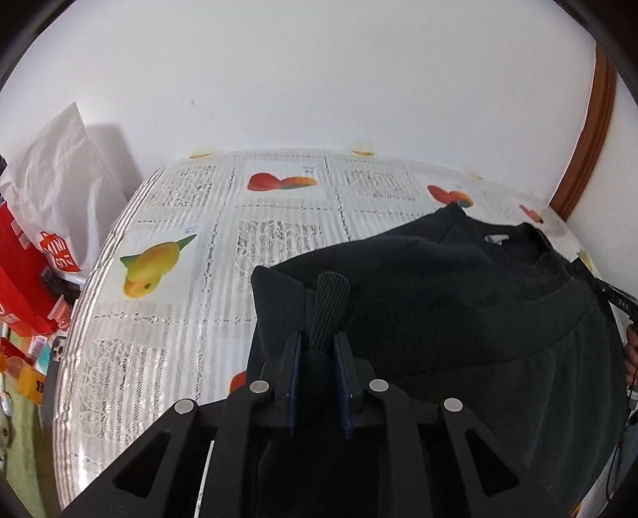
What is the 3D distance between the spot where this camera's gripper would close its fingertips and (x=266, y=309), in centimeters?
3.4

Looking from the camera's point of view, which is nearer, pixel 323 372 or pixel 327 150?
pixel 323 372

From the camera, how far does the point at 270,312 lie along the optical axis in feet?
0.46

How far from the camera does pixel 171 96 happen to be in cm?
23.9

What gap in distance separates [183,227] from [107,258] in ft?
0.30

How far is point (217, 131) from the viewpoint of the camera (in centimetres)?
29.9

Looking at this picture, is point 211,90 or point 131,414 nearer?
point 131,414

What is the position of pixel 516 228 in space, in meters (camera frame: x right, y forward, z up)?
(0.275, 0.247, 0.063)

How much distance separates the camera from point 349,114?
30.2 cm

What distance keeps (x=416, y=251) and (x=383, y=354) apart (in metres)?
0.09

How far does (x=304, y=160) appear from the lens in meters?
0.32

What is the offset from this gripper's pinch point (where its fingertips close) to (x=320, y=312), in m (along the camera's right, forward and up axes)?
(0.003, 0.003, 0.014)

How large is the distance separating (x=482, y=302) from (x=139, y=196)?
40.3cm

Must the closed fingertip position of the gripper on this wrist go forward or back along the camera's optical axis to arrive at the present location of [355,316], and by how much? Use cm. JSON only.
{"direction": "forward", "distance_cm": 2.6}

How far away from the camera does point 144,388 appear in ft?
0.40

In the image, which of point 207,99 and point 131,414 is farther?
point 207,99

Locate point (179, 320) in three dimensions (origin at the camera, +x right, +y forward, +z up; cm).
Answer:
(-9.7, 15.6, -3.3)

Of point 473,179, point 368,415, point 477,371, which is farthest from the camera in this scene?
point 473,179

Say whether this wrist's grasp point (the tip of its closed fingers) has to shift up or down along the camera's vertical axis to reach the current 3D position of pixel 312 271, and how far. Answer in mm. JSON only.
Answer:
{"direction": "up", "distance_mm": 37}

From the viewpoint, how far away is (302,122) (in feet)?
1.01

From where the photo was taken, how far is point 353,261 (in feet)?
0.59

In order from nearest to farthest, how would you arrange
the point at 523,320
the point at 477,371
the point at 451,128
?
the point at 477,371 < the point at 523,320 < the point at 451,128

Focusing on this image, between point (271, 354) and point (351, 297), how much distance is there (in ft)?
0.22

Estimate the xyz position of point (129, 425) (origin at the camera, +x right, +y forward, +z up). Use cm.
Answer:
(-12.1, 10.3, -9.8)

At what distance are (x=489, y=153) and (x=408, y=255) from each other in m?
0.38

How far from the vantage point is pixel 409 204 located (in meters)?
0.27

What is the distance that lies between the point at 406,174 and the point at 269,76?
24.4 cm
